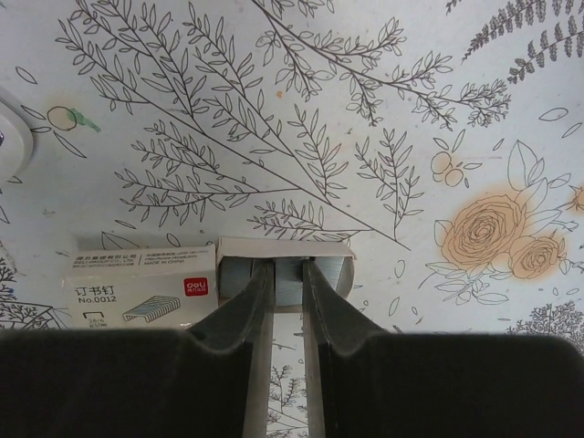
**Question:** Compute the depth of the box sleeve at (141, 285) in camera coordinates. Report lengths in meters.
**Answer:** The box sleeve at (141, 285) sits about 0.133 meters away.

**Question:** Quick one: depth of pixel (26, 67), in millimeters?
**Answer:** 107 millimeters.

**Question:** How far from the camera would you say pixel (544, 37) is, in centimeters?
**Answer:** The camera is 12.8 centimeters from pixel (544, 37).

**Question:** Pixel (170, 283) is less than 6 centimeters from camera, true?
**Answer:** no

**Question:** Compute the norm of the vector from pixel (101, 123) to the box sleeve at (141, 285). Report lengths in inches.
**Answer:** Around 2.3 inches.

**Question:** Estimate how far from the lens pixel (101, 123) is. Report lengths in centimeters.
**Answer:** It's roughly 11.8 centimeters from the lens.

